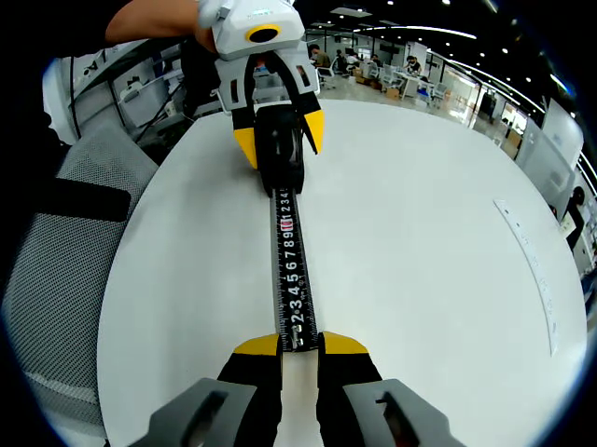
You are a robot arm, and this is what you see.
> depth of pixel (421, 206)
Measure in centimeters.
The estimated depth of pixel (421, 206) from the camera is 19.7 centimeters.
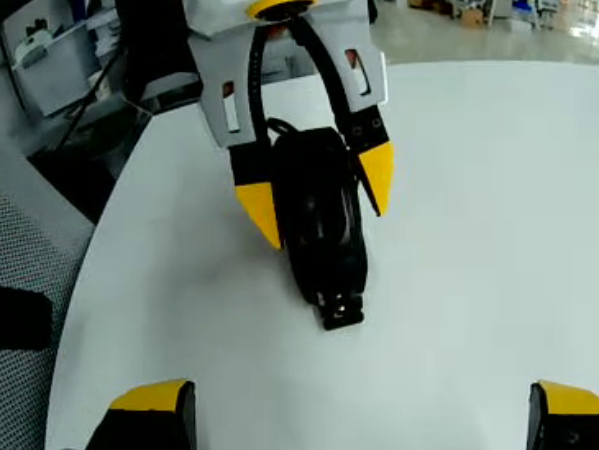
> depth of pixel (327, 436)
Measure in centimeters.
The estimated depth of pixel (327, 436) from the camera is 15.2 centimeters.
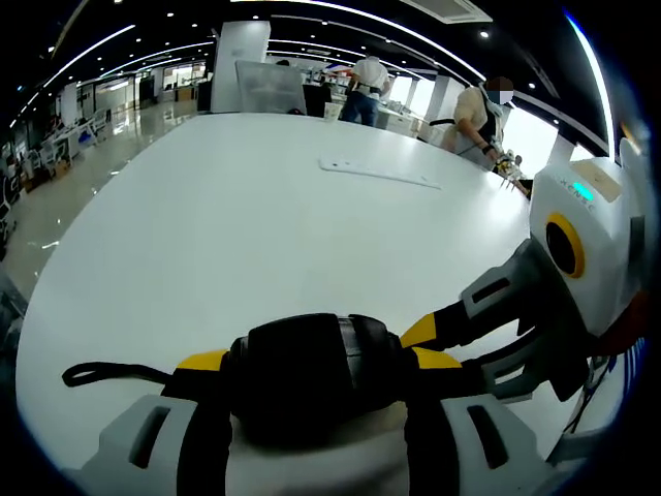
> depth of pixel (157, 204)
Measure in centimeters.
The estimated depth of pixel (157, 204) from the camera is 24.5 centimeters.
